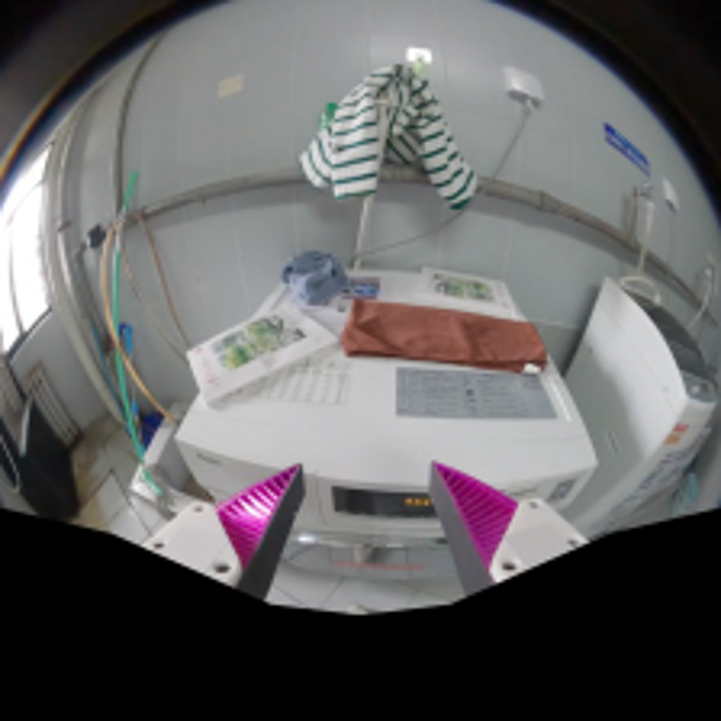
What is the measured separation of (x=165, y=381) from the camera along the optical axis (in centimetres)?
114.4

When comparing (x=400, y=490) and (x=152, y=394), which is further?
(x=152, y=394)

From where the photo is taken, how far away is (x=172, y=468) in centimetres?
120.0

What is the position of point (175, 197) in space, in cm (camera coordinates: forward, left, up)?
(57.4, 53.9, 46.9)

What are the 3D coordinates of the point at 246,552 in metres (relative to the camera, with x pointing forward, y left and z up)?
(0.073, 0.039, -0.065)

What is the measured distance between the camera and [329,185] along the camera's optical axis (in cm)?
49.4

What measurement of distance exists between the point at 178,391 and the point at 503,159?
1565mm

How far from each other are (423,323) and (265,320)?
0.933 ft

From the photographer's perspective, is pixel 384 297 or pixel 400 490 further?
pixel 384 297

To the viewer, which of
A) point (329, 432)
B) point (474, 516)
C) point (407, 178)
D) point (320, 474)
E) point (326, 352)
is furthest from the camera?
point (407, 178)

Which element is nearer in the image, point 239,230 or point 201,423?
point 201,423

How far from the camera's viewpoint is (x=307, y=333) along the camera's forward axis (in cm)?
46.1

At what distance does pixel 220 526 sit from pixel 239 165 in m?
0.790

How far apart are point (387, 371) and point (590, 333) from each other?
0.672 m

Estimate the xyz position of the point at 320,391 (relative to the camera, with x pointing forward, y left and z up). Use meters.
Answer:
(0.392, 0.057, -0.044)

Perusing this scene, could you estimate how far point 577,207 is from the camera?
1.642ft

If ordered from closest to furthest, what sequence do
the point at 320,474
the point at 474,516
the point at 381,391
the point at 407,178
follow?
1. the point at 474,516
2. the point at 320,474
3. the point at 381,391
4. the point at 407,178

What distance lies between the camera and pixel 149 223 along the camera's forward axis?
2.146ft

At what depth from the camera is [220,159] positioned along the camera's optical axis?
21.17 inches

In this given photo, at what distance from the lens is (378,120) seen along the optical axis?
35.8 centimetres

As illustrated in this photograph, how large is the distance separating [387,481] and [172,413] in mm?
1364

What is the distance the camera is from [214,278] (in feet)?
2.543

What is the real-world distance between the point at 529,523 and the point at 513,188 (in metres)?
0.658
